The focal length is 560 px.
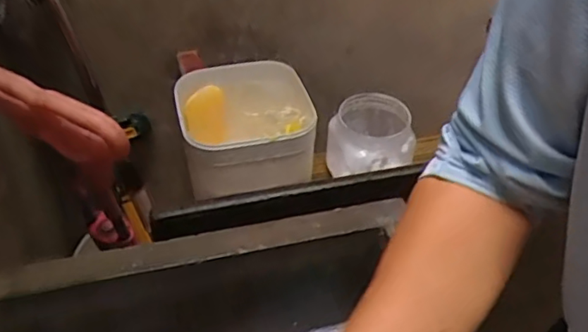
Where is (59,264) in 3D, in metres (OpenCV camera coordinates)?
(-0.238, 0.100, 0.568)

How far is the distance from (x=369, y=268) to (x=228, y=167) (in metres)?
0.201

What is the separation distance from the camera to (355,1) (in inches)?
41.34

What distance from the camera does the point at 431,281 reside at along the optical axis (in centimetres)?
32.7

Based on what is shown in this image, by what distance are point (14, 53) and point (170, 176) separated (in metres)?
0.434

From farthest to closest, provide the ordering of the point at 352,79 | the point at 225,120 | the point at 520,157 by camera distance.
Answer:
the point at 352,79 → the point at 225,120 → the point at 520,157

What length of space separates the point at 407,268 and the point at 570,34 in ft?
0.509

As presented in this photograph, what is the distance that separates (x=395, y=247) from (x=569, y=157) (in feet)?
0.366

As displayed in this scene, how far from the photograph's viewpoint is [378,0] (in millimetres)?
1074

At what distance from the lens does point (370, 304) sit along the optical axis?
33.3 cm

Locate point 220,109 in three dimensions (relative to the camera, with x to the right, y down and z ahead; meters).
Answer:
(-0.098, -0.076, 0.747)

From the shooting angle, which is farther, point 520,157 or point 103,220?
point 103,220

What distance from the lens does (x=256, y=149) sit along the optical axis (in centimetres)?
63.6

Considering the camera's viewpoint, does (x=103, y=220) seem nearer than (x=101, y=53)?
Yes

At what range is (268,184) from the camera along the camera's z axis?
67.3 centimetres

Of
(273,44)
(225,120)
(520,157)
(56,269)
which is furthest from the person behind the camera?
(273,44)

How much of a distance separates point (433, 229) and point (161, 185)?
93.4 centimetres

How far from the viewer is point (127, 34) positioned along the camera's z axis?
112.4 centimetres

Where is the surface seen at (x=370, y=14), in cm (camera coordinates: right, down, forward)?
(15.0, -29.6, 109.7)

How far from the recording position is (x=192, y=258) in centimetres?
58.7

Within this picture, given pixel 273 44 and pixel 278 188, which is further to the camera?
pixel 273 44

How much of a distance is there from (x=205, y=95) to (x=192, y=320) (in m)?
0.284

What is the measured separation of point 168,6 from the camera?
1.137 meters
